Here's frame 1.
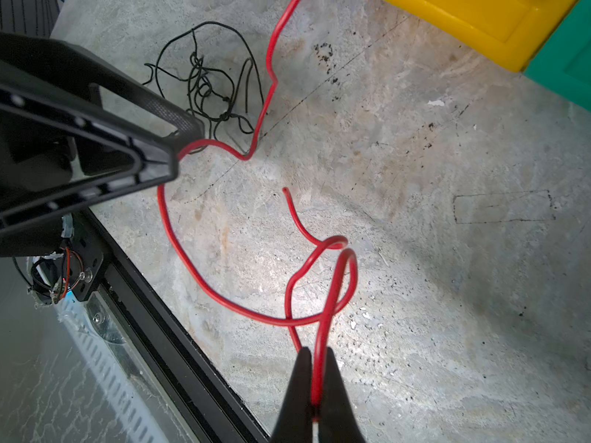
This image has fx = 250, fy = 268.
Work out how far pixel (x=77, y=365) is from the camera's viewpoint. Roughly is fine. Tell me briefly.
The depth is 33 cm.

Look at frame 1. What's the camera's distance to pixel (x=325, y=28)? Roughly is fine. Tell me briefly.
22 cm, roughly.

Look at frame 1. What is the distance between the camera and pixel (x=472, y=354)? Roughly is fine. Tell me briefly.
I'd estimate 16 cm.

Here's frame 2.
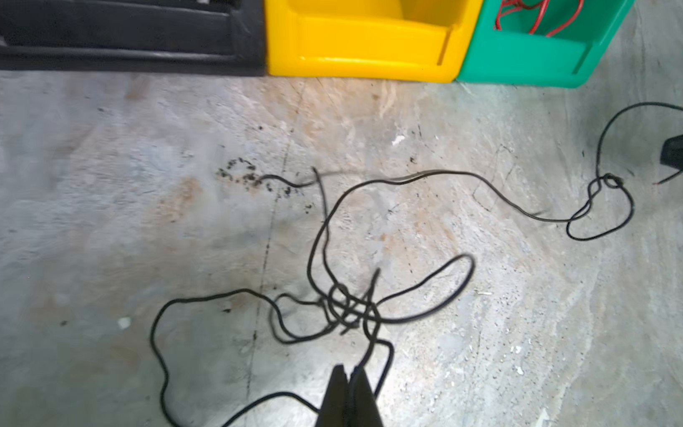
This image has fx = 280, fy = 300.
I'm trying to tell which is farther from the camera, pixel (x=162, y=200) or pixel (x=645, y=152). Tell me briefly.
That would be pixel (x=645, y=152).

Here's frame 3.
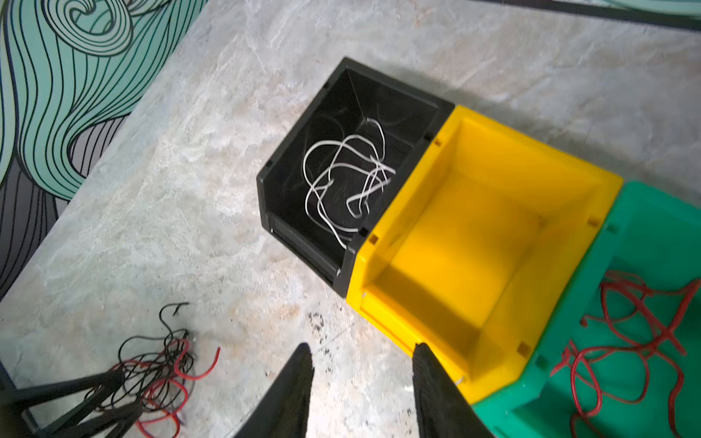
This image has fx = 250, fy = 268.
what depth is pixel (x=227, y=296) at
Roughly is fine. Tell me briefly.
It's roughly 29 cm from the lens.

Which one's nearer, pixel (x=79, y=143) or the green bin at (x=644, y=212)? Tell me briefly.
The green bin at (x=644, y=212), I think.

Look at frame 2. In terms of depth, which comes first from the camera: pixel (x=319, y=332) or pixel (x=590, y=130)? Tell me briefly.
That would be pixel (x=319, y=332).

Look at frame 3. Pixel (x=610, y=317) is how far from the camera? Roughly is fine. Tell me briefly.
Looks like 20 cm.

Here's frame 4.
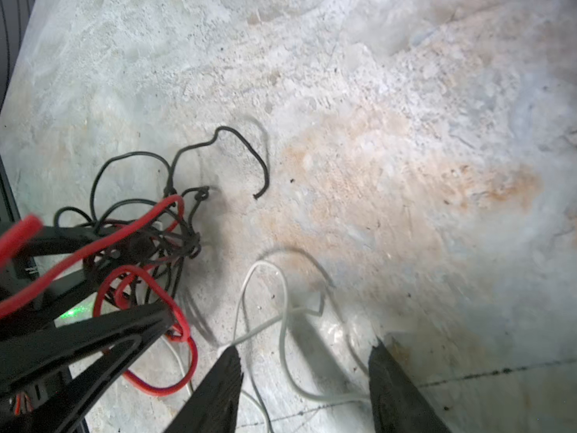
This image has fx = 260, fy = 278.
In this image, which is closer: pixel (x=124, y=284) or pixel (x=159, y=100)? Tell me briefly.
That would be pixel (x=124, y=284).

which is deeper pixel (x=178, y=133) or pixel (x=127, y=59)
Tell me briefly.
The more distant is pixel (x=127, y=59).

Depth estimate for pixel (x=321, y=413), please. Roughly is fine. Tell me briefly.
It's 11 cm away.

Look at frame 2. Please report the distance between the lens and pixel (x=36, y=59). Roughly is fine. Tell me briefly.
12 cm or so.

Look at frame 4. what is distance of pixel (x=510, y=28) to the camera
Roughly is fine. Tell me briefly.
I'd estimate 8 cm.

